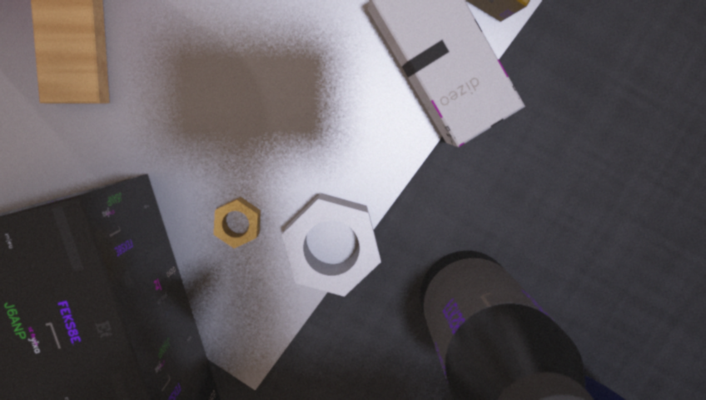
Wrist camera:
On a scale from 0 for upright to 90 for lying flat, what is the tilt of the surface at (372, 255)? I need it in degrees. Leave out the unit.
90

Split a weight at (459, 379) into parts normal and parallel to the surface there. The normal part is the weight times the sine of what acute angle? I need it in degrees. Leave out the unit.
19

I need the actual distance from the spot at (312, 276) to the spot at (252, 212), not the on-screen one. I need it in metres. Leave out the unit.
0.04

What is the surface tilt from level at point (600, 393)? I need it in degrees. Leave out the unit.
85

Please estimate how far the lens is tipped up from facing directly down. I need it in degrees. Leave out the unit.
9

